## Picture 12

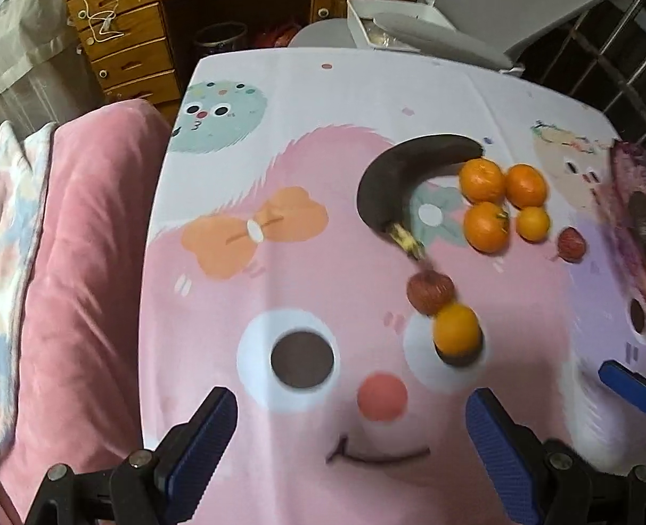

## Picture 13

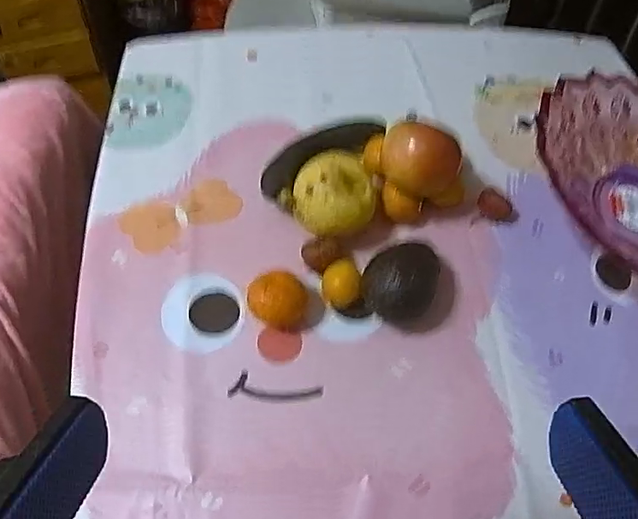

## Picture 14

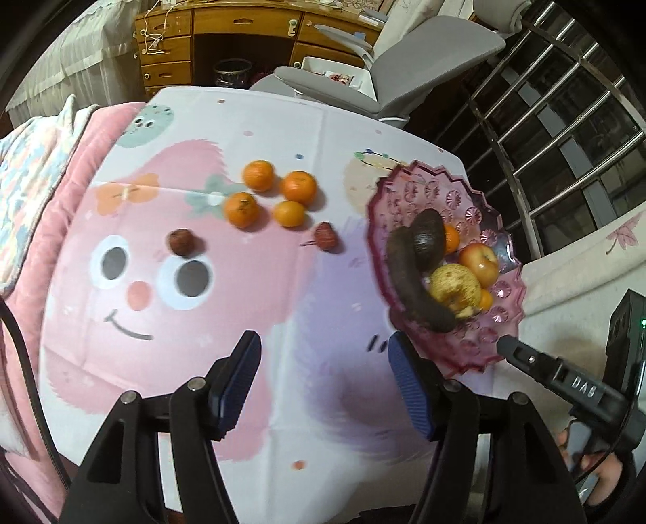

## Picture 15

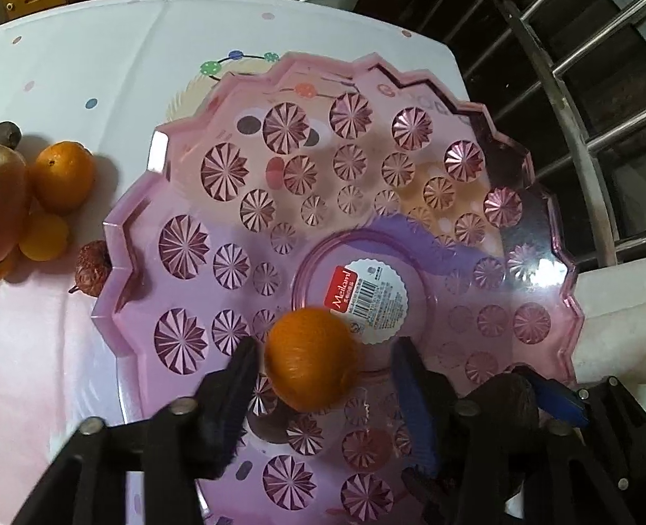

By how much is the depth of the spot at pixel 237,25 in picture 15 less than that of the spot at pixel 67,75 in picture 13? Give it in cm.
117.1 centimetres
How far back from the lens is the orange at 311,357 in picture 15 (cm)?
9.5 centimetres
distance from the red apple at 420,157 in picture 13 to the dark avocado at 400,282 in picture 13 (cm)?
10.1 centimetres
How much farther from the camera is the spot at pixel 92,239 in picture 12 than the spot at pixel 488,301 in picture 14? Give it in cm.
12.2 centimetres
